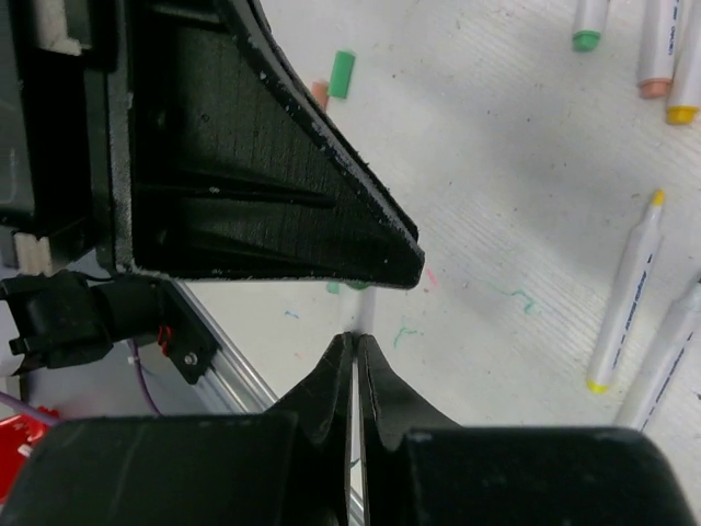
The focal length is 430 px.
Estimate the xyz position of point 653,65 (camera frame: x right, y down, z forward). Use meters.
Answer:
(0.136, -0.095, 0.197)

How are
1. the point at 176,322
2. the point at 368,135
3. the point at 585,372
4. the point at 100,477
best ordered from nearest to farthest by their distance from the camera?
the point at 100,477, the point at 585,372, the point at 368,135, the point at 176,322

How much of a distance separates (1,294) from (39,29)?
36.1cm

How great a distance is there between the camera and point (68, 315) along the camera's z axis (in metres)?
0.372

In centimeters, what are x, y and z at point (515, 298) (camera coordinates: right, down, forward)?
(9.5, 1.7, 26.3)

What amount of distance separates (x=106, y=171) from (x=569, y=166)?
8.77 inches

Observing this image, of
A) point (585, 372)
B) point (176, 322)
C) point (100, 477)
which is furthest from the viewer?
point (176, 322)

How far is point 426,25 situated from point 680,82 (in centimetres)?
14.3

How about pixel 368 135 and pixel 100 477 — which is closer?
pixel 100 477

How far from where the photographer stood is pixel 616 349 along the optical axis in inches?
9.11

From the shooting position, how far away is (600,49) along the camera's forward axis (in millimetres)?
216

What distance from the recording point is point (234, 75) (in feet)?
0.331

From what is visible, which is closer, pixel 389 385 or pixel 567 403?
pixel 389 385

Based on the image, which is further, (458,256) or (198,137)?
(458,256)

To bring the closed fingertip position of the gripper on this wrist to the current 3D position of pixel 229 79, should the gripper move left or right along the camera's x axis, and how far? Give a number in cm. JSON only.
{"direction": "left", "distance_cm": 2.9}

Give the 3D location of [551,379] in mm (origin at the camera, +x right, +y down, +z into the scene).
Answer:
(116, 66, 259)

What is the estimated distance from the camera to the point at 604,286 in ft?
0.766

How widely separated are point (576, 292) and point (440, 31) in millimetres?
175

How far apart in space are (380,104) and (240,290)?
218 millimetres

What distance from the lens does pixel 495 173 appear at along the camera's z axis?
257 millimetres

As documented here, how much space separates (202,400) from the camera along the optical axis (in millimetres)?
470

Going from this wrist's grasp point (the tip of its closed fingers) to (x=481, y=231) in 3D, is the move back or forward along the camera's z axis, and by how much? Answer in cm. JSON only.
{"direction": "forward", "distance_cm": 11.8}

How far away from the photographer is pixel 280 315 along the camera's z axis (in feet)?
1.259

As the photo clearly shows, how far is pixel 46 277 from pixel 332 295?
0.256 metres

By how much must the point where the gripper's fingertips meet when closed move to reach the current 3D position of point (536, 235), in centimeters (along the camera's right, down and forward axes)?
(10.4, -3.8, 10.0)

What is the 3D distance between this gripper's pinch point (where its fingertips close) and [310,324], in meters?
0.221

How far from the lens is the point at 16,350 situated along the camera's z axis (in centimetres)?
33.6
